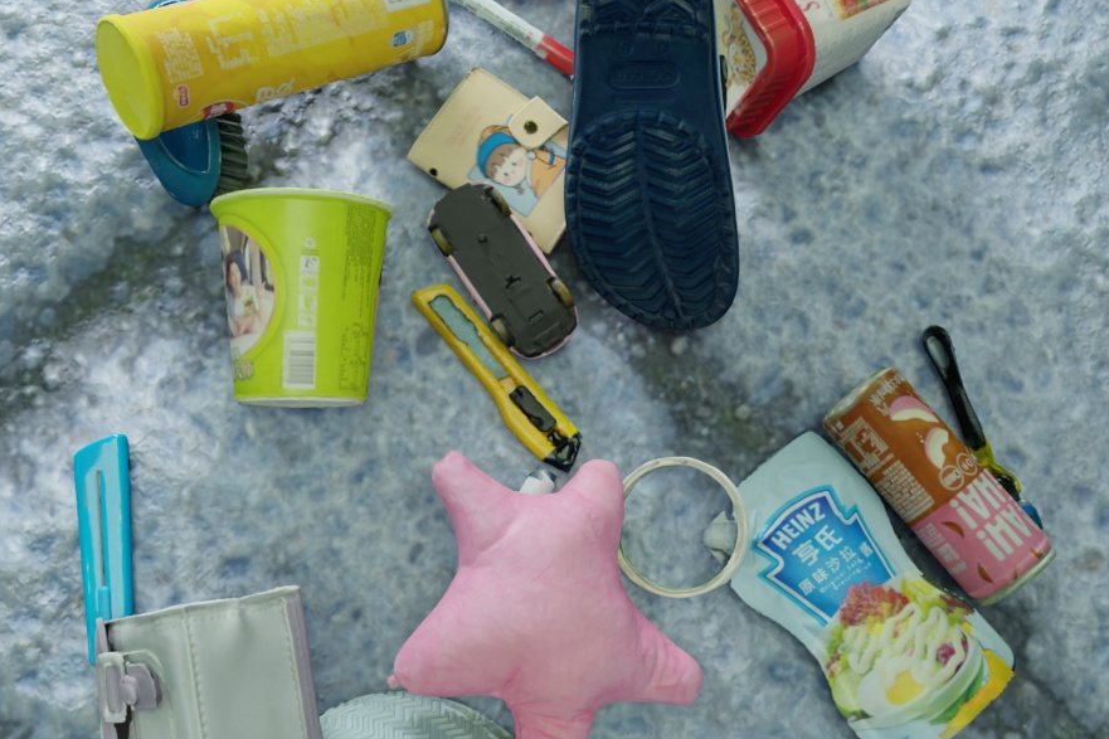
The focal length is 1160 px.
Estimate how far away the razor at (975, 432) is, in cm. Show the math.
Edge pixels: (938, 325), (1039, 527)
Physical size parallel to the image plane ~ 14.4 cm
Apparent size = sqrt((1039 - 938)**2 + (527 - 325)**2) = 226 px
Depth = focal length * physical size / apparent size = 1160 * 14.4 / 226 = 73.9 cm
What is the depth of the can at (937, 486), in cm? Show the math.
Edge pixels: (853, 390), (1023, 584)
Physical size parallel to the image plane ~ 15.7 cm
Apparent size = sqrt((1023 - 853)**2 + (584 - 390)**2) = 258 px
Depth = focal length * physical size / apparent size = 1160 * 15.7 / 258 = 70.6 cm
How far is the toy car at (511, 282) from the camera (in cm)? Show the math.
Edge pixels: (448, 192), (557, 350)
Physical size parallel to the image plane ~ 12.3 cm
Apparent size = sqrt((557 - 448)**2 + (350 - 192)**2) = 192 px
Depth = focal length * physical size / apparent size = 1160 * 12.3 / 192 = 74.3 cm
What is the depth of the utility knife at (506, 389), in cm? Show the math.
Edge pixels: (419, 289), (573, 464)
Physical size parallel to the image plane ~ 15.0 cm
Apparent size = sqrt((573 - 419)**2 + (464 - 289)**2) = 233 px
Depth = focal length * physical size / apparent size = 1160 * 15.0 / 233 = 74.7 cm
